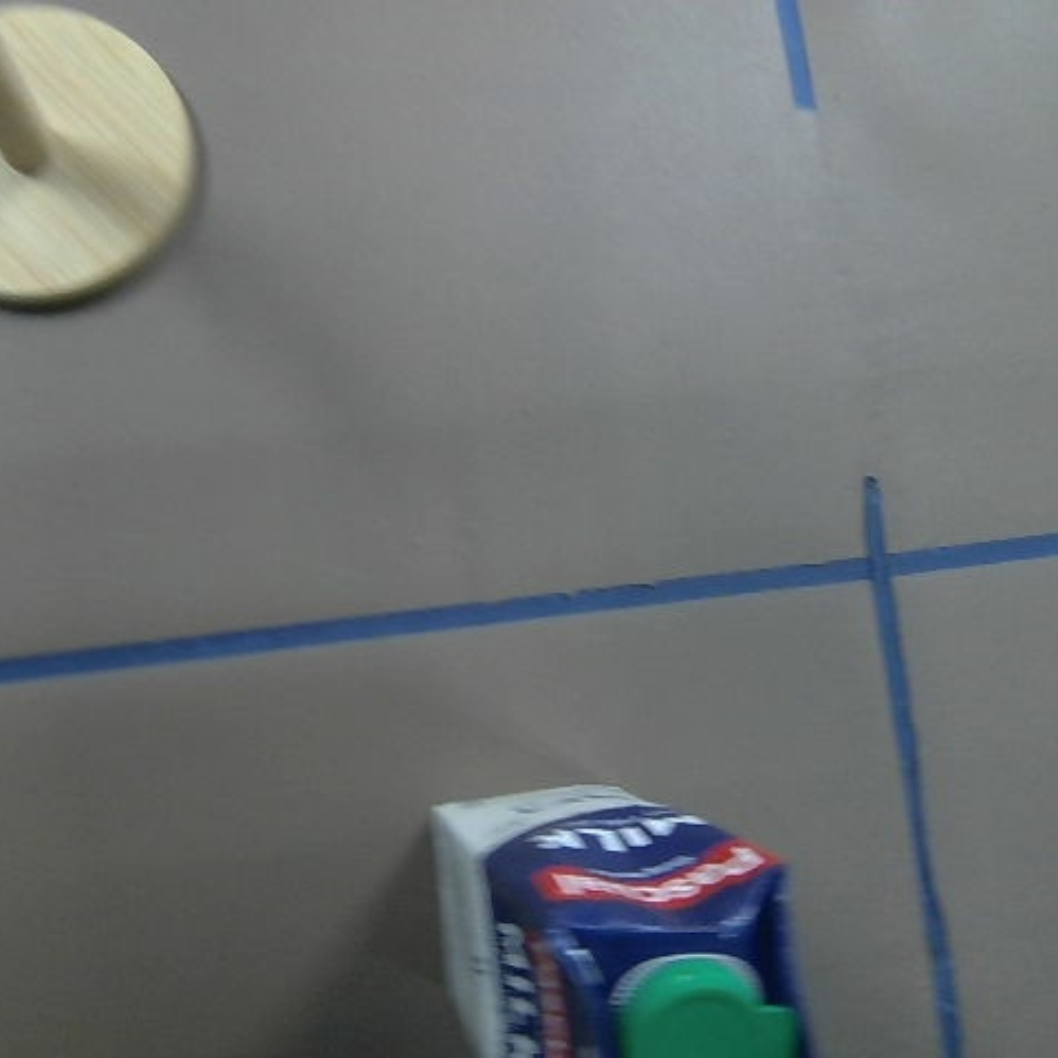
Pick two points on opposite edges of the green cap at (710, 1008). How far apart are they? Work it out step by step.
Real size ≈ 4.0 cm
Edges: (622, 1008), (787, 1008)
Size in pixels = 787 - 622 = 165 px
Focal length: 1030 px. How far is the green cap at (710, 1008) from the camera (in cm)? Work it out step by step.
Distance = focal length · real size / size in pixels = 1030 · 4.0 / 165 = 25.0 cm
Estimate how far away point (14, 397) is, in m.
0.410
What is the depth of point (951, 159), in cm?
46.1
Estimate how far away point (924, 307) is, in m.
0.451
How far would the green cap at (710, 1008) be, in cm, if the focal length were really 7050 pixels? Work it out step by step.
Distance = focal length · real size / size in pixels = 7050 · 4.0 / 165 = 170.9 cm
